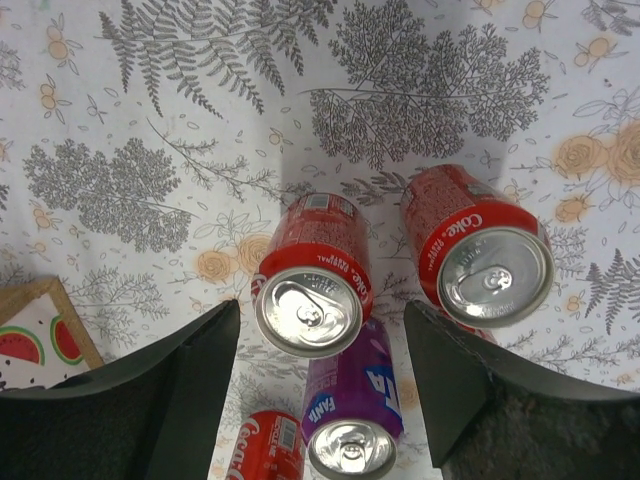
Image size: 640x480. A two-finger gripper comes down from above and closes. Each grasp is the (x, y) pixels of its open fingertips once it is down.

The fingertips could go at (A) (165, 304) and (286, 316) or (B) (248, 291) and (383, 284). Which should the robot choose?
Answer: B

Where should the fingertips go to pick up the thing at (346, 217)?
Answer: [[237, 264], [390, 291]]

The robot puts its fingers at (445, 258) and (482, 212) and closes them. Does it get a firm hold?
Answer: No

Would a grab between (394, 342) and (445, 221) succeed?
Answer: No

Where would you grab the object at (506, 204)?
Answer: [[410, 292], [547, 199]]

